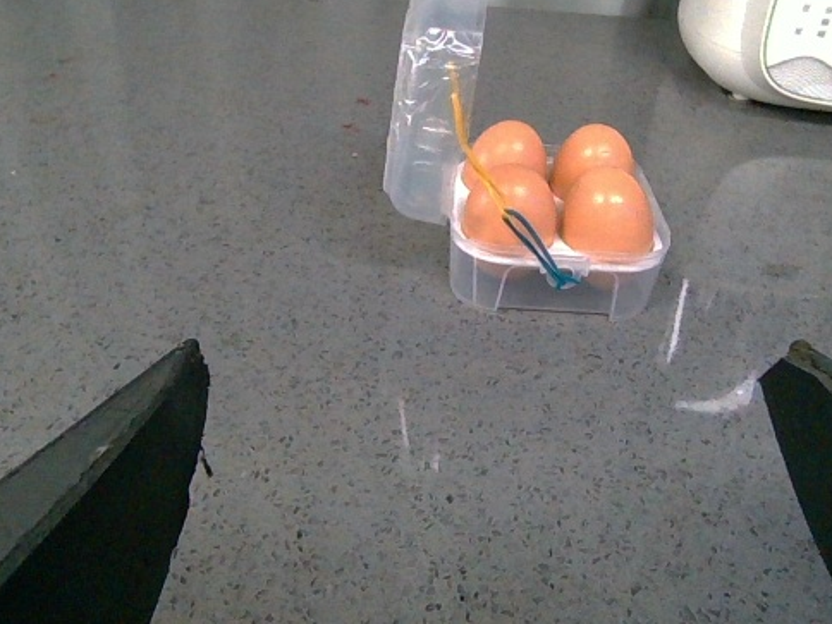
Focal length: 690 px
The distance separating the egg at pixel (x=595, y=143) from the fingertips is 254 millimeters.
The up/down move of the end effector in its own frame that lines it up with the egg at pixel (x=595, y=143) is 66 millimeters down.
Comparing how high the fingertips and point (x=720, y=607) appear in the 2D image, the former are higher.
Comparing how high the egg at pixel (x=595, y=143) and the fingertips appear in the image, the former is higher.
